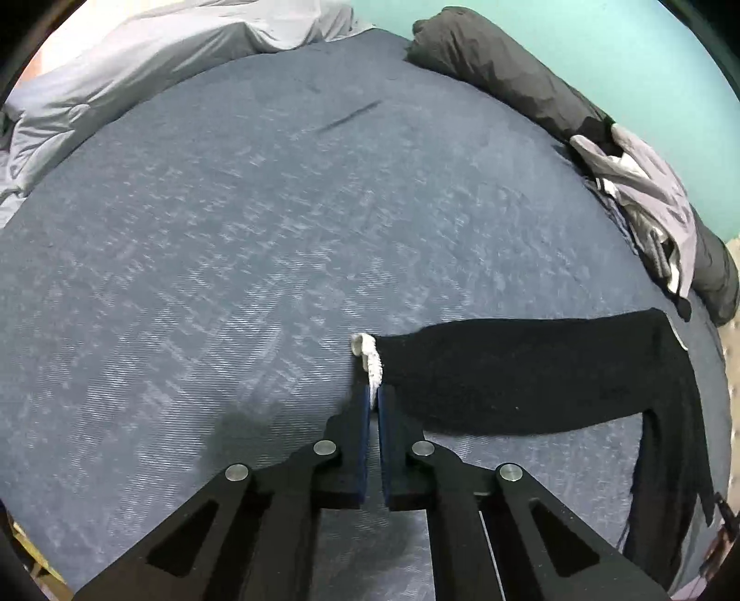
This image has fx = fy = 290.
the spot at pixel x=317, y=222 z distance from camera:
22 centimetres
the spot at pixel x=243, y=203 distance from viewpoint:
21 centimetres
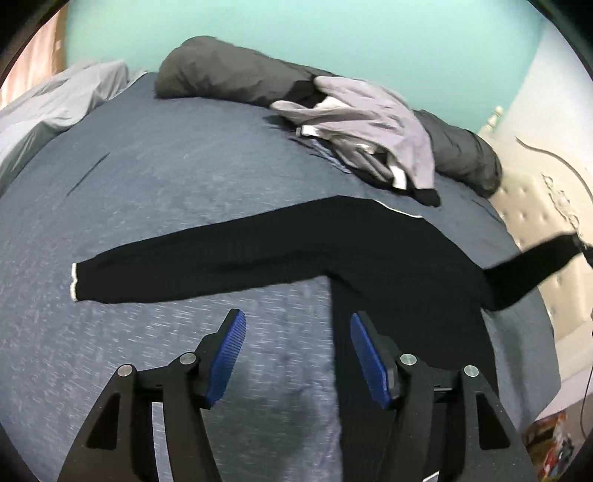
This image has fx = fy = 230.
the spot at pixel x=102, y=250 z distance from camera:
27 centimetres
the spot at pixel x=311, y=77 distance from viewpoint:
74 centimetres
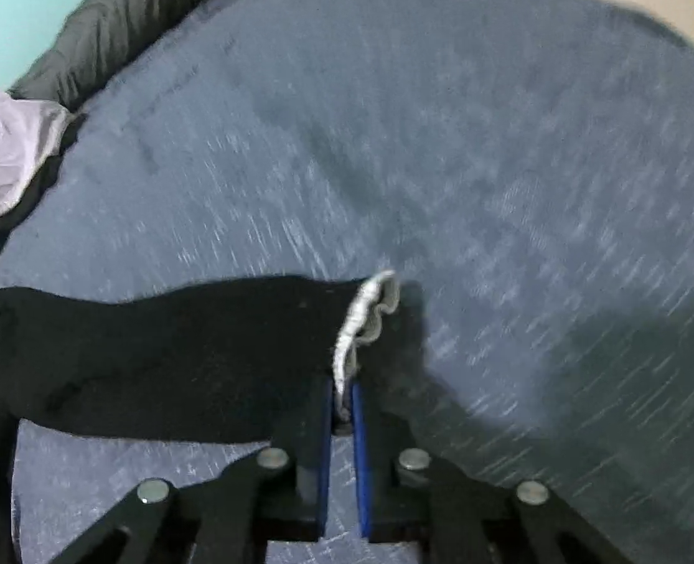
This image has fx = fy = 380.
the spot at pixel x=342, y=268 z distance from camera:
20 centimetres
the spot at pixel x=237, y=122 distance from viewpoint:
34 centimetres
